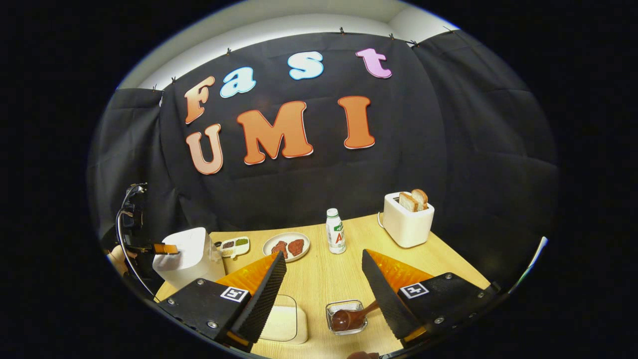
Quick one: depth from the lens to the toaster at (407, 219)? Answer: Around 39.6 cm.
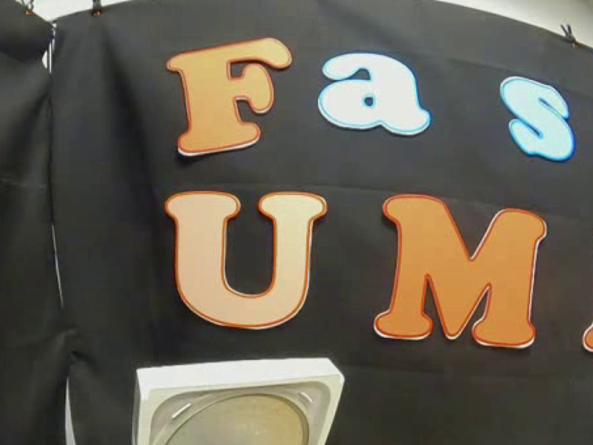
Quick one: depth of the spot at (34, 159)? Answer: Around 88.2 cm.
